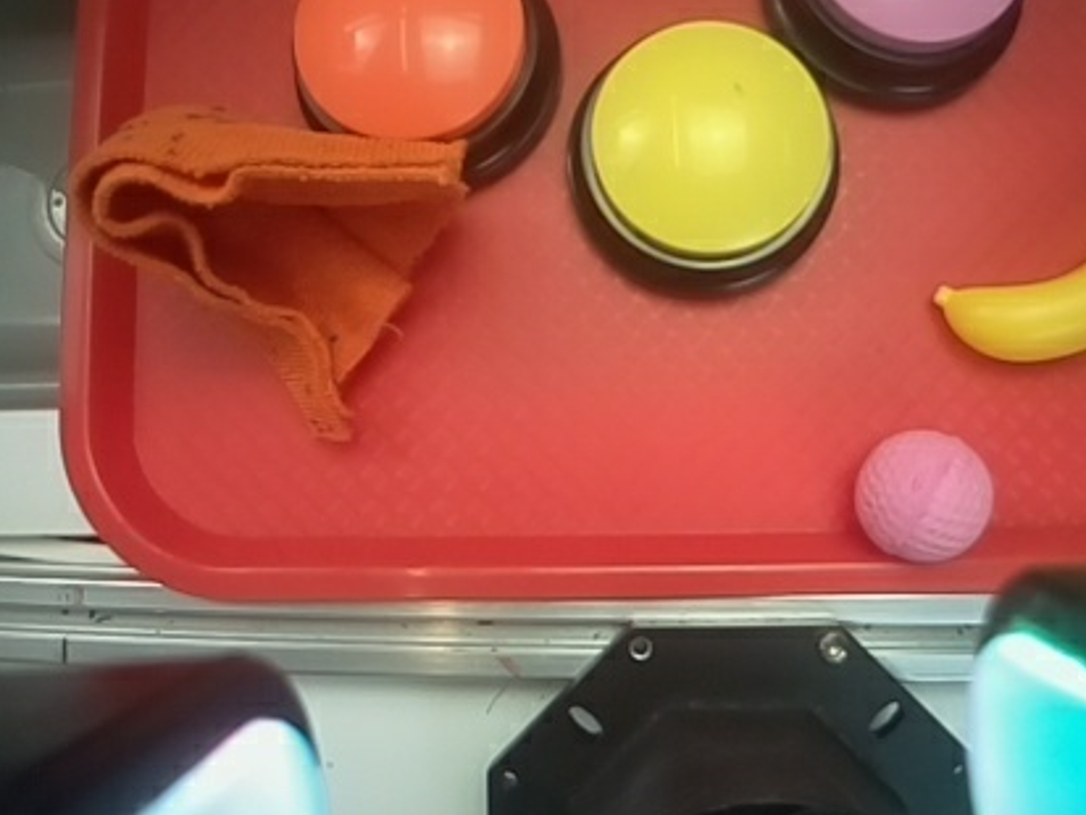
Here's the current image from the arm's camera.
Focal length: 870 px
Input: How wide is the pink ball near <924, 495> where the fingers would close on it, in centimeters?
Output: 4cm
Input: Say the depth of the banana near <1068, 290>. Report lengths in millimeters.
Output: 276mm
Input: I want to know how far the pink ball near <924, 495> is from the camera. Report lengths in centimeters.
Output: 26cm
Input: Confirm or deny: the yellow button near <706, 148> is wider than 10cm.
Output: no
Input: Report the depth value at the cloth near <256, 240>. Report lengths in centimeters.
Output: 26cm
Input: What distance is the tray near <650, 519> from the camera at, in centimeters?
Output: 29cm
